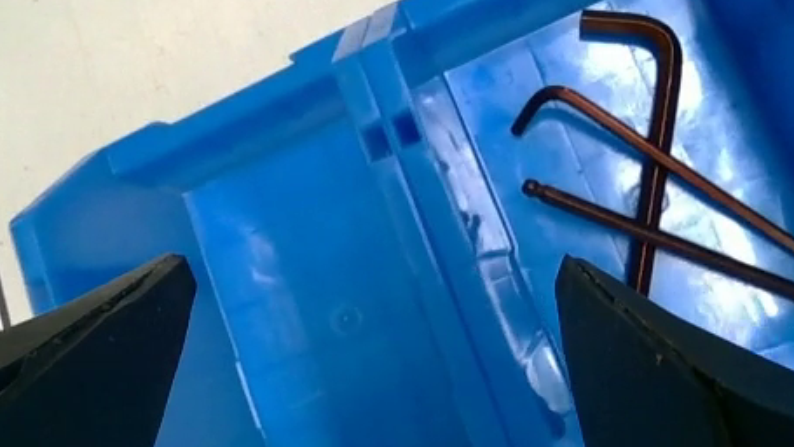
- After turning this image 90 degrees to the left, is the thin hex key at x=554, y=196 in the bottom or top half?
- Top
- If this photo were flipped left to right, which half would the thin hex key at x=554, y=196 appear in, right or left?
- Left
